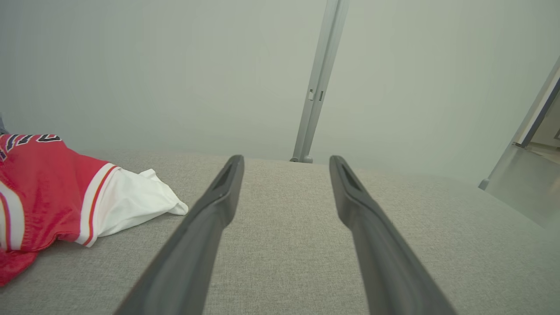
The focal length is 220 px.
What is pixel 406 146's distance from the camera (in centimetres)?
90.6

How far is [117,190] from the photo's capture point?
0.274m

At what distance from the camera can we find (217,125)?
29.53 inches

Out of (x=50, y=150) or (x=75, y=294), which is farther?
(x=50, y=150)

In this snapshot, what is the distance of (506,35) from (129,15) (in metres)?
1.293

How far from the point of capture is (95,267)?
21.1 centimetres

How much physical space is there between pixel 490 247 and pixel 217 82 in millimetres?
765

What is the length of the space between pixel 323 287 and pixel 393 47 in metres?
0.787

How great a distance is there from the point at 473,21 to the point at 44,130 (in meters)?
1.517

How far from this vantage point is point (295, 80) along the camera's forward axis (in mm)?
722

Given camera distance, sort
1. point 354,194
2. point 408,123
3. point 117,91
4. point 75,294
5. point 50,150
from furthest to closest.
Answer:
1. point 408,123
2. point 117,91
3. point 50,150
4. point 75,294
5. point 354,194

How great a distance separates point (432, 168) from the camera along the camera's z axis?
97.6 cm

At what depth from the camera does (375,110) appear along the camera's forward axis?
818 mm

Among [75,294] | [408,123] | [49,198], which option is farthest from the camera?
[408,123]

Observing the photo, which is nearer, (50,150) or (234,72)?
(50,150)

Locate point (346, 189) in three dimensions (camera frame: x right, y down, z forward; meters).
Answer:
(0.026, 0.015, 0.082)

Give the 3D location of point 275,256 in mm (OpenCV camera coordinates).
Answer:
(-5, 130, 260)

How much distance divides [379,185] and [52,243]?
540 millimetres

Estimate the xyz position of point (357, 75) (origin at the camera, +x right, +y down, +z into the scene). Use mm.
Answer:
(275, -266, 754)

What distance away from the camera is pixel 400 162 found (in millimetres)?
938

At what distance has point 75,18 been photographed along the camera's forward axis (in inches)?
22.15

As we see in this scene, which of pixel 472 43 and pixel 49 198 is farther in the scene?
pixel 472 43

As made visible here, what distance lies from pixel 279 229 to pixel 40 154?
1.039 ft
